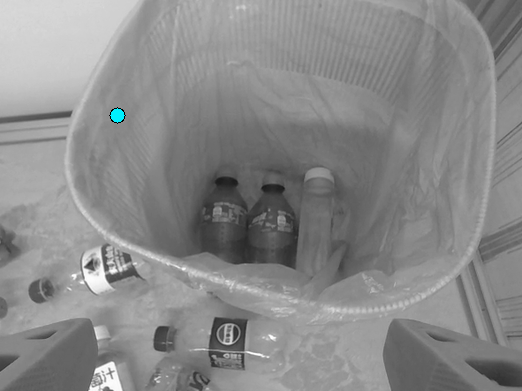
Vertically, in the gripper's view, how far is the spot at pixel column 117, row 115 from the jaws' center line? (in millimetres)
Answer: 21 mm up.
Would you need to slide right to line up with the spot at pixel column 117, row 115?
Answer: No.
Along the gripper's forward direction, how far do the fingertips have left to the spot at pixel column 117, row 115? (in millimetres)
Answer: 186 mm.
